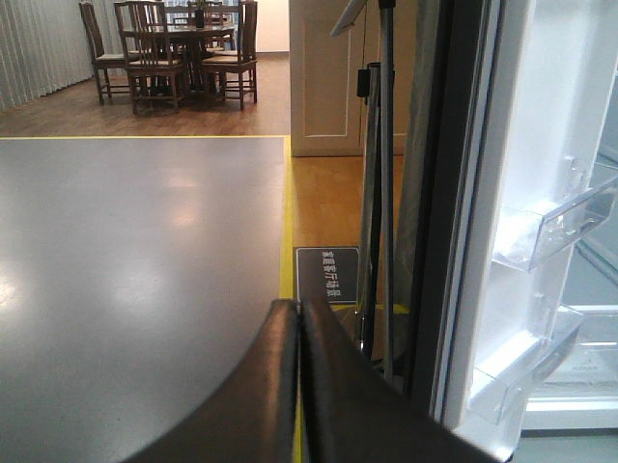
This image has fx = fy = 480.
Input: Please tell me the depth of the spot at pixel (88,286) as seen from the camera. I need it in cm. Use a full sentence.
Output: From the viewpoint of this photo, the spot at pixel (88,286) is 188.5 centimetres away.
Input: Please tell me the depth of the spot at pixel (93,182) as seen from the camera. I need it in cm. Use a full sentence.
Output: From the viewpoint of this photo, the spot at pixel (93,182) is 298.5 centimetres away.
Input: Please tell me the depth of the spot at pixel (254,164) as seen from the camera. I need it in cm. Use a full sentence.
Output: From the viewpoint of this photo, the spot at pixel (254,164) is 324.3 centimetres away.
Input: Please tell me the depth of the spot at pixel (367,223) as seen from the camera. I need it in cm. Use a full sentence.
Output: From the viewpoint of this photo, the spot at pixel (367,223) is 133.2 centimetres away.
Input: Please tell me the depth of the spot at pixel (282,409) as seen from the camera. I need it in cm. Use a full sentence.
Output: From the viewpoint of this photo, the spot at pixel (282,409) is 7.1 centimetres away.
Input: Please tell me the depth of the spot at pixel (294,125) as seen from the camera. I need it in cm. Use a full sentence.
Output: From the viewpoint of this photo, the spot at pixel (294,125) is 337.8 centimetres away.
